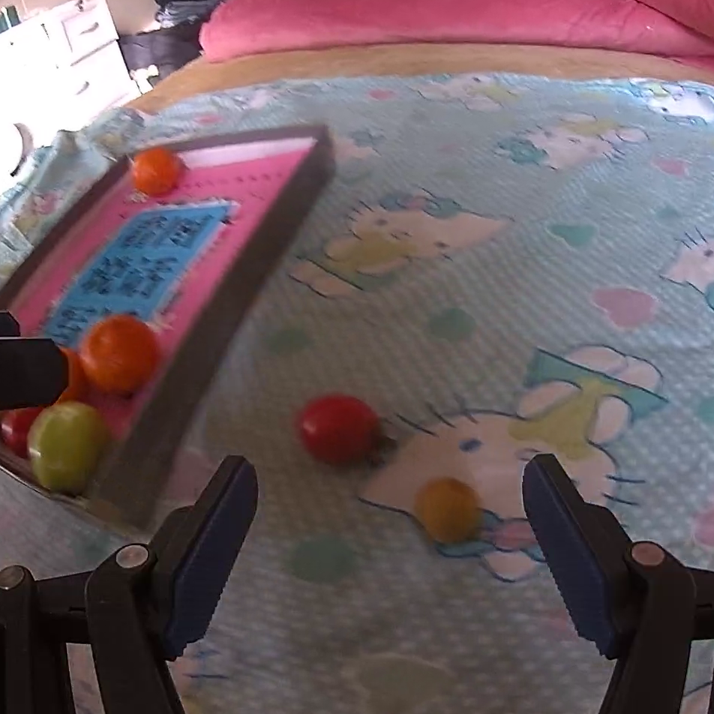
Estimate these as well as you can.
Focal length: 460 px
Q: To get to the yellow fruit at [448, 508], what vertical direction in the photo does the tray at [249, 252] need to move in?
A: down
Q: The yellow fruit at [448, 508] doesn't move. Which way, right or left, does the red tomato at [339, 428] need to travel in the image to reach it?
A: right
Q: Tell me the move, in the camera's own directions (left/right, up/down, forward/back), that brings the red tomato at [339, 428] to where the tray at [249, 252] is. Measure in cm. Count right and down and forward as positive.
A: -6, -8, 6
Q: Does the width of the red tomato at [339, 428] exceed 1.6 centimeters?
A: Yes.
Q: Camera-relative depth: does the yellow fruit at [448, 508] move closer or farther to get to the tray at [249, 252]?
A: farther
